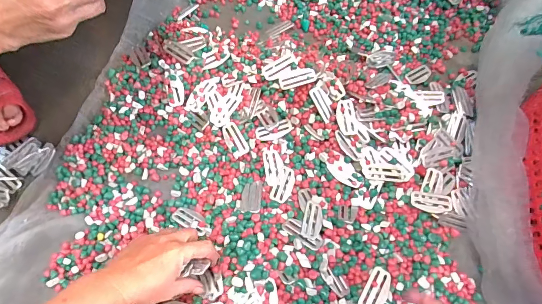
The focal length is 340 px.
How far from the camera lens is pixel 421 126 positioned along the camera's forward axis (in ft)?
1.721

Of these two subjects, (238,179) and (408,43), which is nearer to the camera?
(238,179)

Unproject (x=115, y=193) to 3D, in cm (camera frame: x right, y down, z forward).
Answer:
(-23.5, 6.3, 51.3)

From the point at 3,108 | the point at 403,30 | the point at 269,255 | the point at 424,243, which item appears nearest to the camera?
the point at 269,255

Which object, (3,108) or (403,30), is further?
(403,30)

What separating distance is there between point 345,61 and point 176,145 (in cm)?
32.1

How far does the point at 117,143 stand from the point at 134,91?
9.4 centimetres

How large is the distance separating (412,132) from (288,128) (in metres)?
0.192

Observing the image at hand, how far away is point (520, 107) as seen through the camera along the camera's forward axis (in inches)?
18.58

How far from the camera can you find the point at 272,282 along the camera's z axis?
421mm

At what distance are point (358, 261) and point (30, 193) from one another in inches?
19.62

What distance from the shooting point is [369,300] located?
42.8 centimetres

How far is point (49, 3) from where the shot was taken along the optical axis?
0.288 m

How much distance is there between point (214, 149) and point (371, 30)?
359mm

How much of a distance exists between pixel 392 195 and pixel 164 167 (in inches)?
14.02

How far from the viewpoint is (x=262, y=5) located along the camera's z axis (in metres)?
0.668

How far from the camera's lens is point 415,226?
0.501 m

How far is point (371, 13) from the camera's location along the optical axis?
62.6 centimetres

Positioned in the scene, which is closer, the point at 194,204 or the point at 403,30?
the point at 194,204

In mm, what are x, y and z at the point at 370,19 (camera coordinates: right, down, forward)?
(184, -244, 624)

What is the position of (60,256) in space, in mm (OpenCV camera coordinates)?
(-297, 148, 478)

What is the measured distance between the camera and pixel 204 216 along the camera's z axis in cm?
49.6

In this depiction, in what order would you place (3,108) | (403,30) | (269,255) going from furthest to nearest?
(403,30) > (3,108) > (269,255)
